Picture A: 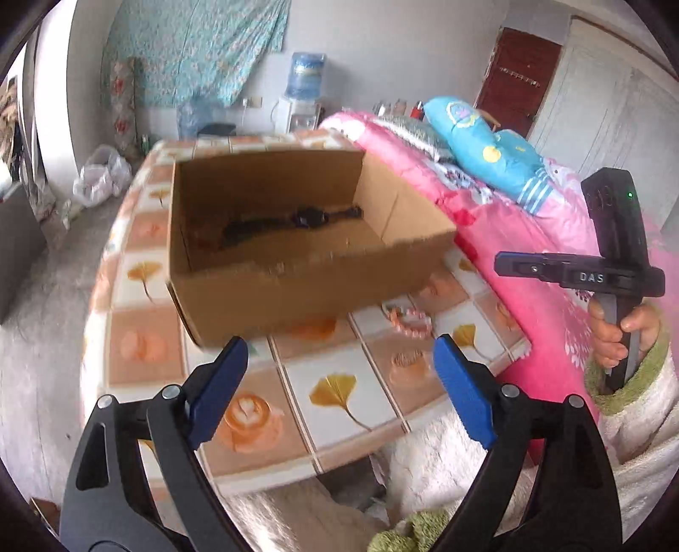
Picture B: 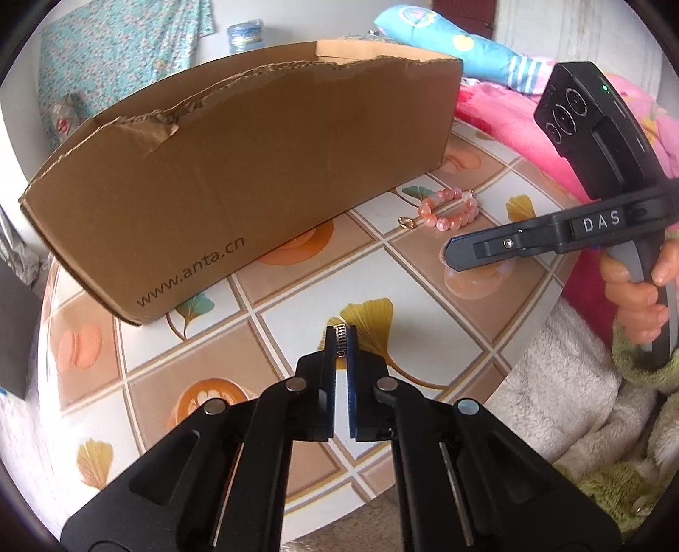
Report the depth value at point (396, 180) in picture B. About 20.1 centimetres.
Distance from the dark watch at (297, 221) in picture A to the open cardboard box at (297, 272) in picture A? approx 20.2 centimetres
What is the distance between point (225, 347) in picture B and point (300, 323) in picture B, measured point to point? Just about 4.4 centimetres.
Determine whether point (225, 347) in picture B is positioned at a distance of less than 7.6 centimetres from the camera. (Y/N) N
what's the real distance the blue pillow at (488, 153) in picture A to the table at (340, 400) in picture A roughly 75.0 centimetres
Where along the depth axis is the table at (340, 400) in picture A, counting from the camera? The table at (340, 400) in picture A sits about 23.1 centimetres away.
